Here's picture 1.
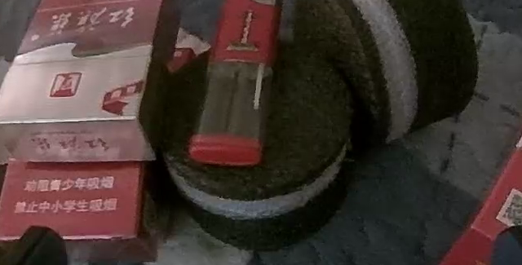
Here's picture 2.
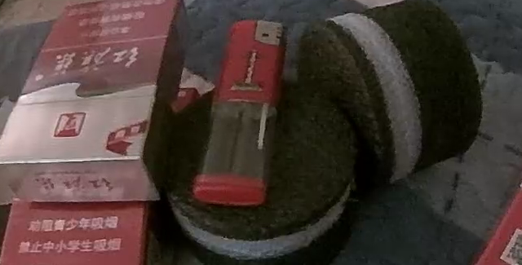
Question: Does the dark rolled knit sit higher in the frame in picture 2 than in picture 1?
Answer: no

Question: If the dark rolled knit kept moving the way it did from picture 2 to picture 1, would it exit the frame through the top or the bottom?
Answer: the top

